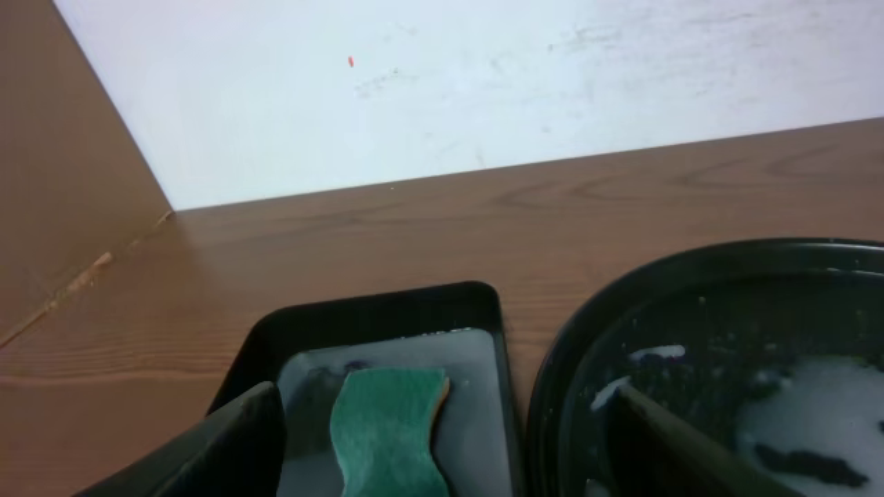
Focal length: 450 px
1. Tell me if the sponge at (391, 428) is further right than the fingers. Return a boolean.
False
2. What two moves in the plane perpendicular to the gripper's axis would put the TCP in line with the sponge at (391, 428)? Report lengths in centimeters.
left 2.9 / down 13.0
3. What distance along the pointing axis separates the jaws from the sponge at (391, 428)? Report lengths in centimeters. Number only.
11.1
